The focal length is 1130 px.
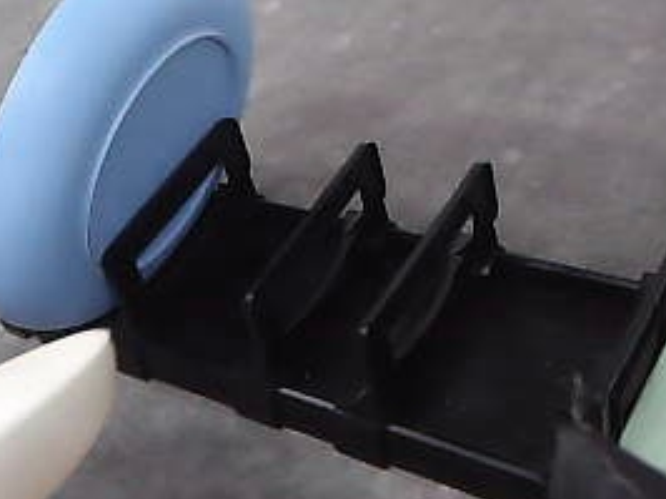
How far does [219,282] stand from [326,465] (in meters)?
0.12

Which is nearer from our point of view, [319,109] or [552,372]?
[552,372]

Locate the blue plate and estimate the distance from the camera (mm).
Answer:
[116,121], 452 mm

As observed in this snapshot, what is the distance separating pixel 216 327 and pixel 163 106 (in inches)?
4.42

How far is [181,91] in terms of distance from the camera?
1.629 feet

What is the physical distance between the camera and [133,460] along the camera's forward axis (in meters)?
0.50

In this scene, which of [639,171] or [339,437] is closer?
[339,437]

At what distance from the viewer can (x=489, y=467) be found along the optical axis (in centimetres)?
43.9

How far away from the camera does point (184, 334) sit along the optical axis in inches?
21.12

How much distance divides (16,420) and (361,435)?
0.17m

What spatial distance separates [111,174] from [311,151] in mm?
185

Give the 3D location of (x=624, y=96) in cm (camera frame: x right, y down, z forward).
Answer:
(15.0, -8.0, 60.6)

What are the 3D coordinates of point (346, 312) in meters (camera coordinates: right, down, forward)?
(0.006, 0.029, 0.527)

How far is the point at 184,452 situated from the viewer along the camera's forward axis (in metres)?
0.50

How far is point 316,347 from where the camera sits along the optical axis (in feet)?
1.69

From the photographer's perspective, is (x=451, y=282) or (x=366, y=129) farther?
(x=366, y=129)

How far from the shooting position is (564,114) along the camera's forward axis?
60.7 centimetres

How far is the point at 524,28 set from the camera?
67.0cm
